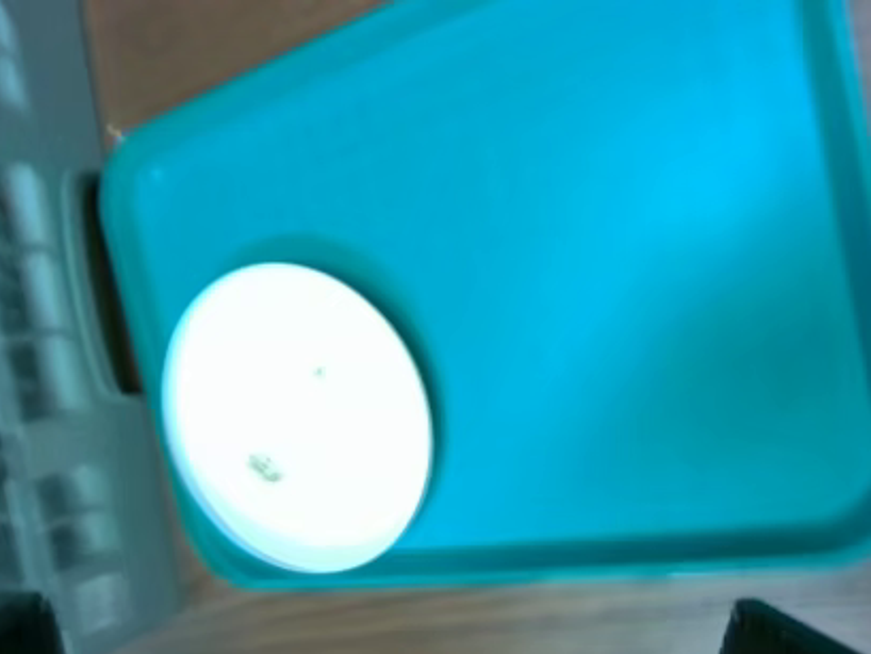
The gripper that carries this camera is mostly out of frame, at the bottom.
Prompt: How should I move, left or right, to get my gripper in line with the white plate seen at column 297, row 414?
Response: Left, judging by the image.

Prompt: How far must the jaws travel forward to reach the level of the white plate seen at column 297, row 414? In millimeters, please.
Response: About 298 millimeters.

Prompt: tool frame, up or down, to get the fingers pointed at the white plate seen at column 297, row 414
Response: Go down.

